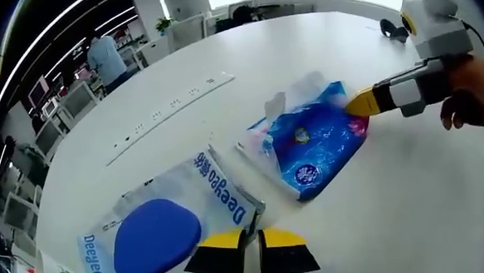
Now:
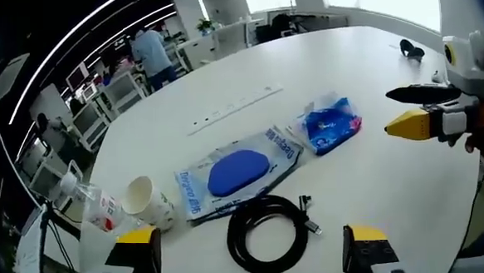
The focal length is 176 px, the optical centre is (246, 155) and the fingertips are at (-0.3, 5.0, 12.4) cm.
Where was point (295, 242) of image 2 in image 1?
out of view
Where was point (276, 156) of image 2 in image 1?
[214, 216]
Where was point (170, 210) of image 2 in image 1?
out of view
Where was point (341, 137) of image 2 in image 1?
[340, 158]
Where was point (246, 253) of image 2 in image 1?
out of view
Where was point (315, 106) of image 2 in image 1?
[287, 103]
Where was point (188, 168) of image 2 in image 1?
[93, 228]
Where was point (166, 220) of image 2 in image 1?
out of view
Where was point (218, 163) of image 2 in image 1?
[125, 224]
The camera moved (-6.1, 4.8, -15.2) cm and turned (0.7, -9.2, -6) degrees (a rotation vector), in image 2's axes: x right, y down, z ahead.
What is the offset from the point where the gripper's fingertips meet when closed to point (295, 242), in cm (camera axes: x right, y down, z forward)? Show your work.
In image 1: out of view, so can't triangulate
Depth: about 19.4 cm
Right of the camera: about 6.2 cm
Down from the camera: about 10.8 cm
Offset = (right, down, depth) - fingertips = (6.2, 10.8, 19.4) - (-0.3, 5.0, 12.4) = (6.5, 5.8, 7.0) cm
Between the fingers? no
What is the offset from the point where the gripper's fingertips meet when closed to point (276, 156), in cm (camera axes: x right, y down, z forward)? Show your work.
In image 1: (214, 216)
Lens distortion: small
Corrected for the turn = (214, 216) rotated by (-0.7, 9.2, 6) degrees = (236, 215)
Parallax in y = 215 - 156 = 59 px
Pixels from centre = 215 - 155 = 60 px
Depth = (focal length * move down - pixels from centre * move ahead) / parallax = (176 * 4.8 - 60 * (-15.2)) / 59 = (844.8 - (-912)) / 59 = 1756.8 / 59 = 29.8 cm
Right of the camera: about 5.3 cm
Down from the camera: about 0.3 cm
Offset = (right, down, depth) - fingertips = (5.3, 0.3, 29.8) - (-0.3, 5.0, 12.4) = (5.6, -4.7, 17.4) cm
Between the fingers? no
